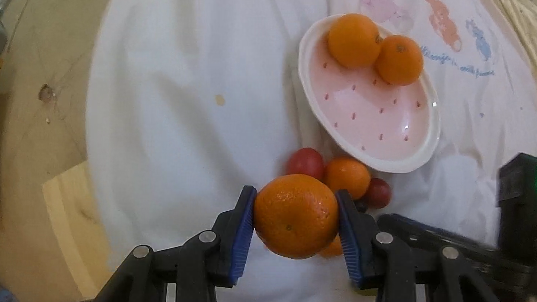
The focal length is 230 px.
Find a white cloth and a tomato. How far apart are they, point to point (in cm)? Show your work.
White cloth: pixel (197, 110), depth ≈ 16.4 cm
Tomato: pixel (307, 160), depth ≈ 18.8 cm
Gap across the image ≈ 9.4 cm
Depth gap = 18.8 - 16.4 = 2.4 cm
Distance = √(gap across the image² + depth gap²) = √(9.4² + 2.4²) = 9.7 cm
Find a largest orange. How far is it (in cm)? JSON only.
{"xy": [296, 220], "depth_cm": 9.7}
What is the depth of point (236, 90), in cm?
18.5
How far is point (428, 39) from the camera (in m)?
0.312
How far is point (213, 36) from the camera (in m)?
0.179
